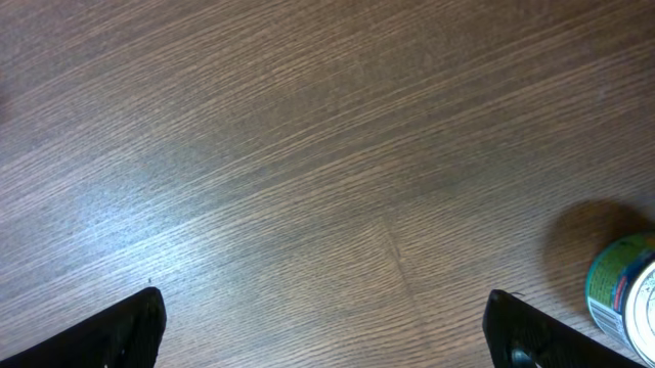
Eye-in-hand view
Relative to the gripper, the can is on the right.
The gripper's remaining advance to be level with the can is 6.6 cm.
